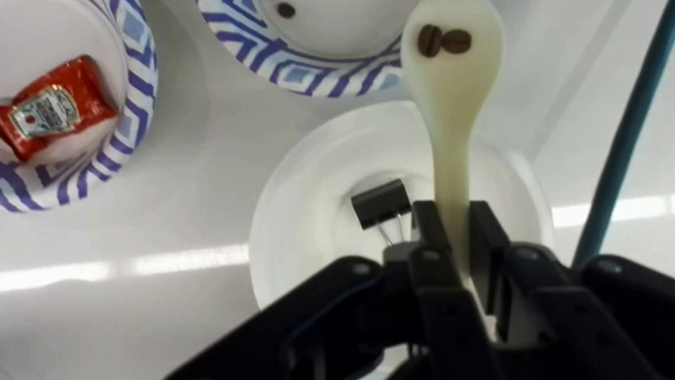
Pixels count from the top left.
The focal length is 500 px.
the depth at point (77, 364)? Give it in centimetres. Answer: 32.0 cm or so.
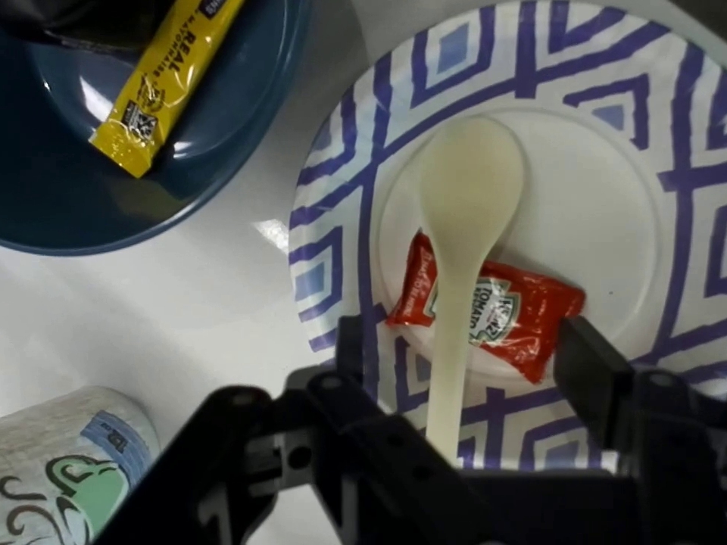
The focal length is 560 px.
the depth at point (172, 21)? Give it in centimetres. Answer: 21.1 cm or so.
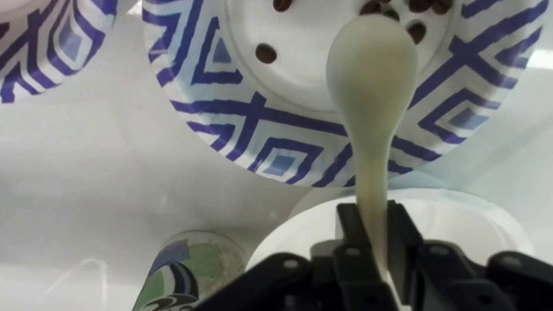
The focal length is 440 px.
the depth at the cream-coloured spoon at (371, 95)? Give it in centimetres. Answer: 16.9 cm or so.
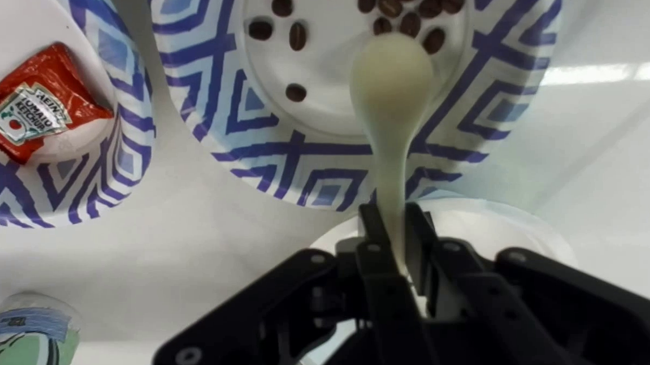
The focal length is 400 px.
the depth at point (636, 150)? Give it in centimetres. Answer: 21.0 cm or so.
